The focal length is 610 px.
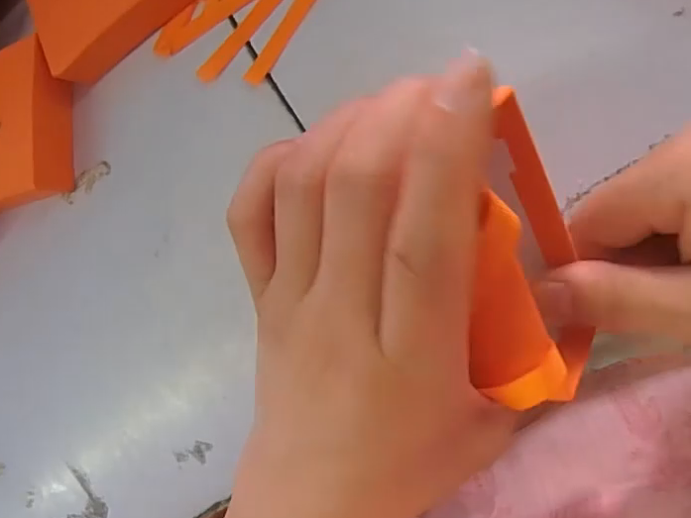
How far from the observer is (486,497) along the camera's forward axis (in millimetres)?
285

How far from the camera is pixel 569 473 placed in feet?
0.866

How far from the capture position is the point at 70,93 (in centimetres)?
33.3

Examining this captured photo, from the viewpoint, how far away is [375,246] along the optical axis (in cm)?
14.4

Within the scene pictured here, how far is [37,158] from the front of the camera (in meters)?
0.305

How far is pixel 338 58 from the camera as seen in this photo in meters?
0.292

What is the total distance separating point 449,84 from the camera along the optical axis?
123 millimetres

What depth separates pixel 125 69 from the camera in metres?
0.323

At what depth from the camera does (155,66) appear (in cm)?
31.7
